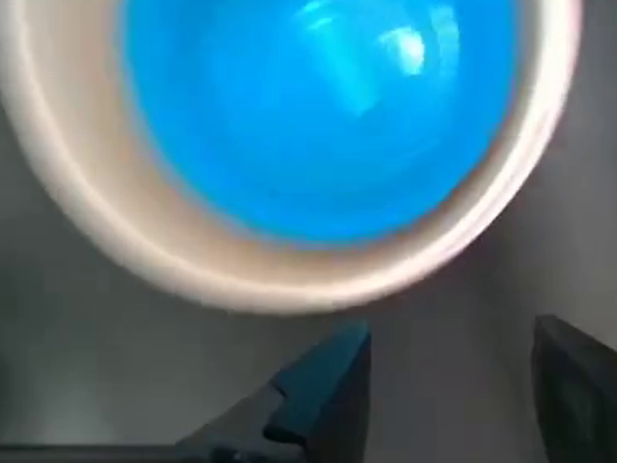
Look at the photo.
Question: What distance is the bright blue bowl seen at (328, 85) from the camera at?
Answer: 9.1 in

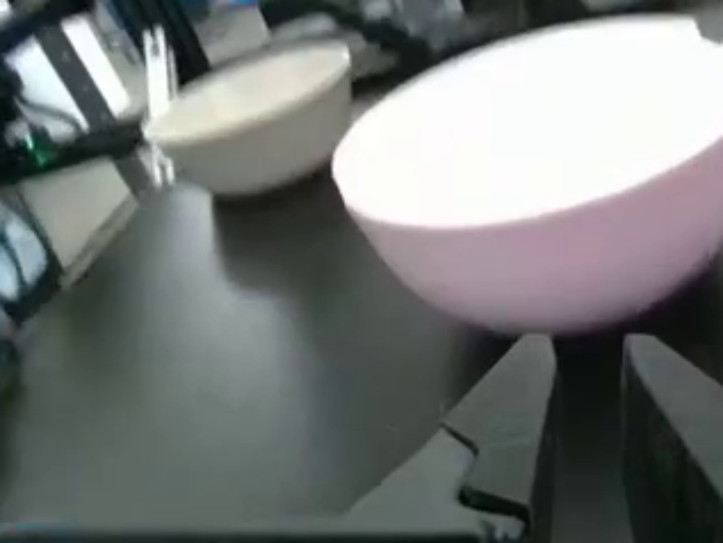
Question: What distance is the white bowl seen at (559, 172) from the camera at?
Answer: 15.7 in

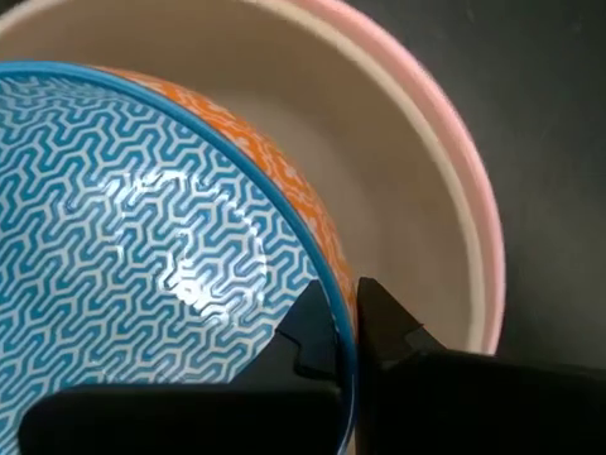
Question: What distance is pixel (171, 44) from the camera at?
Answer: 5.9 in

